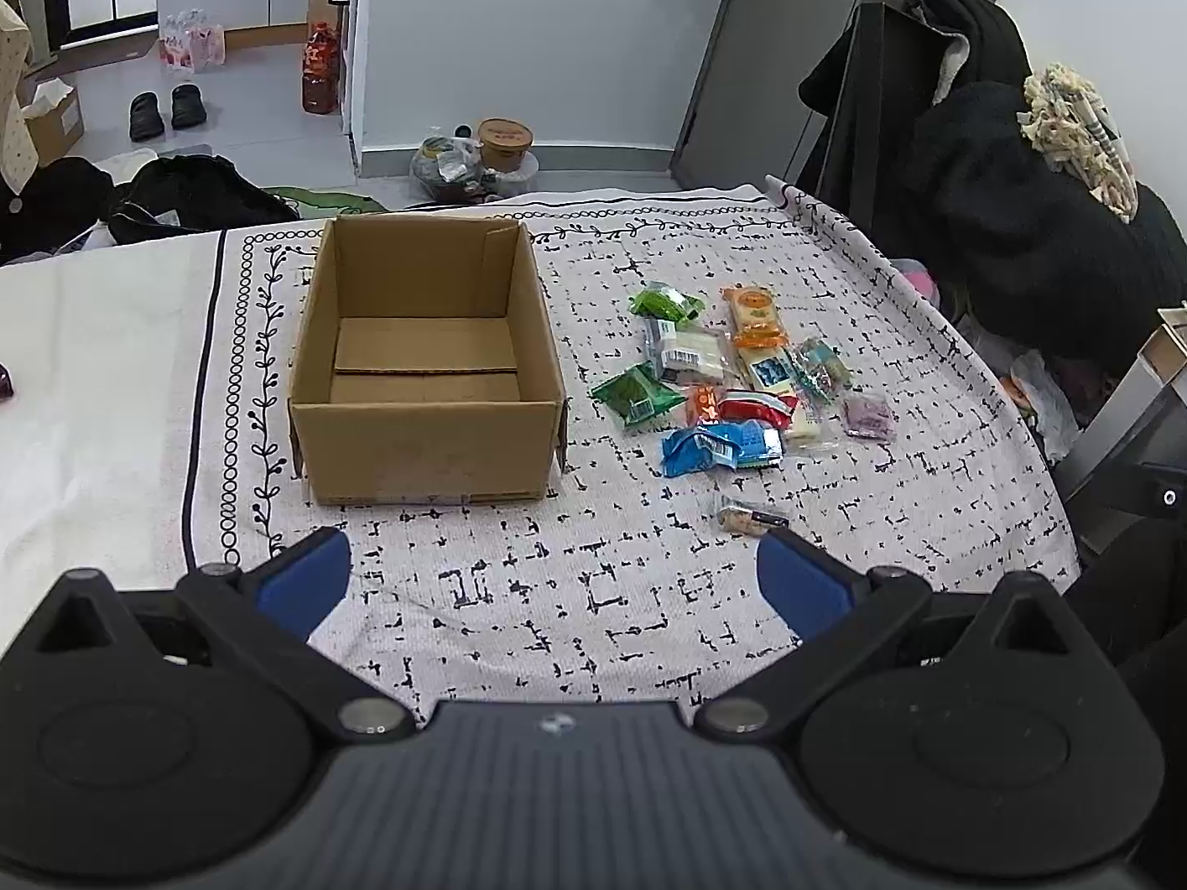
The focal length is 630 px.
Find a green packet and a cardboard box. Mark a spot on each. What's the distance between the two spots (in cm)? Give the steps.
Green packet: at (637, 397), depth ≈ 47.0 cm
Cardboard box: at (382, 366), depth ≈ 47.4 cm
Gap across the image ≈ 19.9 cm
Depth gap = 47.4 − 47.0 = 0.4 cm
Straight-line distance = √(gap across the image² + depth gap²) = √(19.9² + 0.4²) = 19.9 cm
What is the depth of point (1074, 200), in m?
0.511
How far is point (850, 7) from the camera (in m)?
1.064
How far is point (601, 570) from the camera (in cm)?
38.1
